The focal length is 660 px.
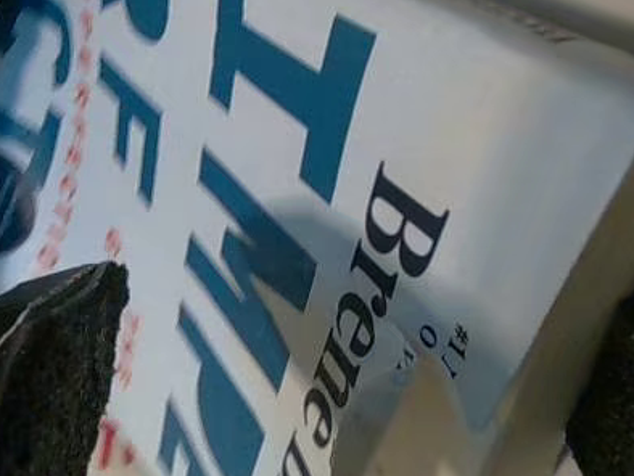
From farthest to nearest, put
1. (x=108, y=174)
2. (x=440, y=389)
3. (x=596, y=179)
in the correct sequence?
(x=108, y=174)
(x=440, y=389)
(x=596, y=179)

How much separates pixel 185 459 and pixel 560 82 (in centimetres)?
11.7

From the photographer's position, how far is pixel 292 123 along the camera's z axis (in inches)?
3.91

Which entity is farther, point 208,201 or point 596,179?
point 208,201

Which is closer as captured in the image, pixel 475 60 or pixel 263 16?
pixel 475 60

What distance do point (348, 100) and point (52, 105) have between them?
118mm

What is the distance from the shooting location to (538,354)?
0.252ft

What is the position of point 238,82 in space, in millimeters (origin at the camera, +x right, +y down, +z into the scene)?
(-13, -26, 108)

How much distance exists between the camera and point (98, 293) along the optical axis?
94 mm

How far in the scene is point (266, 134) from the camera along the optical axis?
105mm

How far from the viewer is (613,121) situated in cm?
6.4

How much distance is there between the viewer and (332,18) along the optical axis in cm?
8.8

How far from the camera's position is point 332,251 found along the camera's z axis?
0.097m

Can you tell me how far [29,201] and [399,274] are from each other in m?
0.148

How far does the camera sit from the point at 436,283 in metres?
0.083

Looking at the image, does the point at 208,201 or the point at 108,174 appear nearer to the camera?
the point at 208,201

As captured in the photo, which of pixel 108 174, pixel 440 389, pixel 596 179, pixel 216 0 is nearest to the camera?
pixel 596 179

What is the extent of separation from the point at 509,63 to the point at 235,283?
2.66 inches

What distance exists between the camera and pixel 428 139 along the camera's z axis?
7.9cm

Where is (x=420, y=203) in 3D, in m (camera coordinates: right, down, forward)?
(0.013, -0.004, 0.082)

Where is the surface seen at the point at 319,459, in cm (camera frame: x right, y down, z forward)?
(0.0, 3.6, 10.7)

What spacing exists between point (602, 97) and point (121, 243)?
0.391 feet

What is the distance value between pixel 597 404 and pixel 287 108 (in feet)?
0.192
